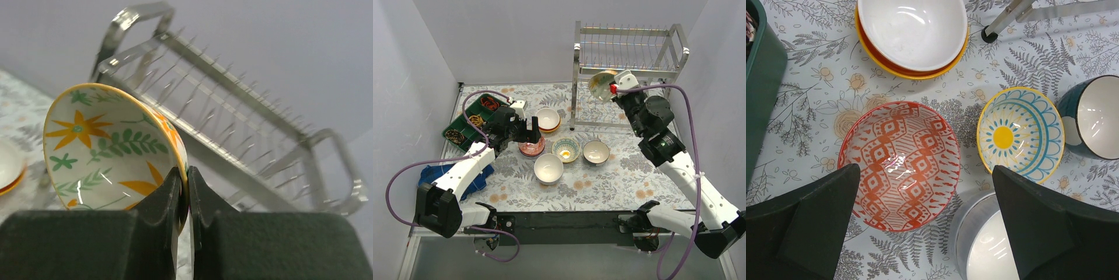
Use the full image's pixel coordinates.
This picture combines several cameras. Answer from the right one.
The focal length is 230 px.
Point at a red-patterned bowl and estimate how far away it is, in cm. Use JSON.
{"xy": [899, 166], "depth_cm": 25.1}
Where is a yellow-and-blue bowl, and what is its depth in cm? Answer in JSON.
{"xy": [1020, 134], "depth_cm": 32.0}
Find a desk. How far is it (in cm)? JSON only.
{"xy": [804, 117], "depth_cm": 26.7}
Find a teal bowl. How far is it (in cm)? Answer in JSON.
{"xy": [1095, 117], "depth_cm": 33.3}
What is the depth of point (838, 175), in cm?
11.8
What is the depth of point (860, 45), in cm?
28.3
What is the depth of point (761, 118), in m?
0.230
